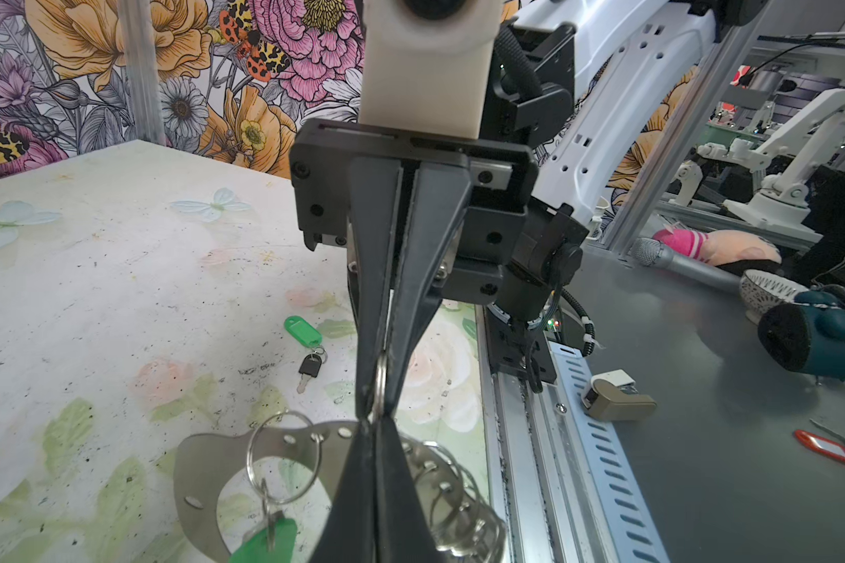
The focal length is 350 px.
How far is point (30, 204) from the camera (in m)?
0.475
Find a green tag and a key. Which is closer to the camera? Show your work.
Green tag: at (302, 330), depth ≈ 37.0 cm
Key: at (312, 363), depth ≈ 33.6 cm
Compare the depths: 33.6 < 37.0
Answer: key
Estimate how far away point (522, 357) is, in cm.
38.4
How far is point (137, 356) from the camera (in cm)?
31.2
